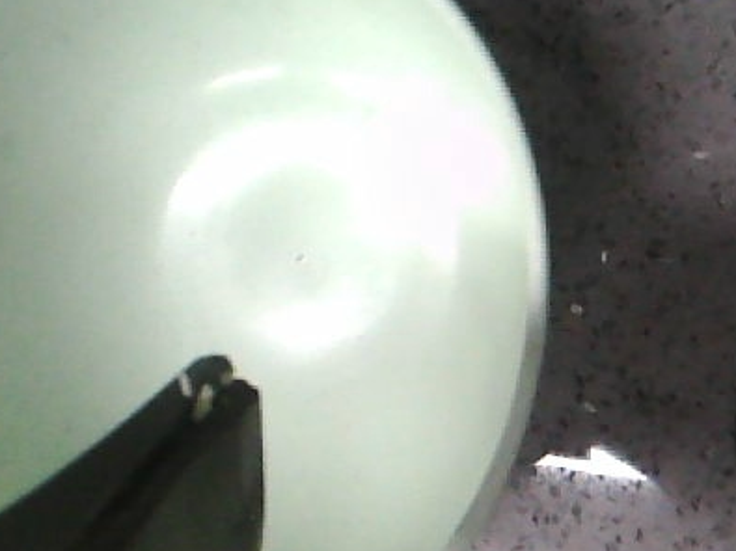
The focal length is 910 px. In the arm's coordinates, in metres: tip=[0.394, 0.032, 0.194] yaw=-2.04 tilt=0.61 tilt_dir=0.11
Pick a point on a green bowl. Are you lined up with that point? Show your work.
Green bowl: pixel (202, 125)
Where the gripper would land, going straight down: (533, 398)
Error right in the image: about -0.090 m
Error up in the image: about 0.055 m
Image right, in the arm's axes = (cos(yaw), sin(yaw)) = (cos(-2.04), sin(-2.04)) = (-0.452, -0.892)
Image up, in the arm's axes = (-sin(yaw), cos(yaw)) = (0.892, -0.452)
Move = error right * image right + error up * image up = -0.090 * (-0.452, -0.892) + 0.055 * (0.892, -0.452) = (0.090, 0.055) m
Goal = tip + move = (0.394, 0.032) + (0.090, 0.055) = (0.484, 0.087) m
Length of the move = sqrt(0.090^2 + 0.055^2) = 0.105 m
Lined up (within 0.02 m)? 0.105 >= 0.02, so no
